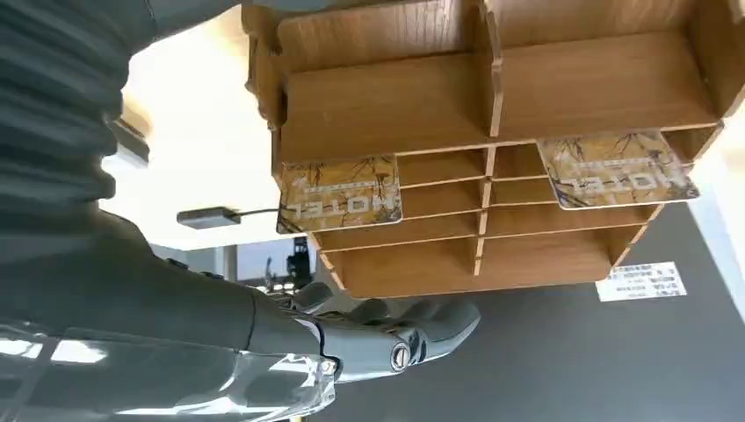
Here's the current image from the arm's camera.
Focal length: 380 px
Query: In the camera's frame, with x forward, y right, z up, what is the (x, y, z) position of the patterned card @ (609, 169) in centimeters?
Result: (16.2, 10.1, 1.9)
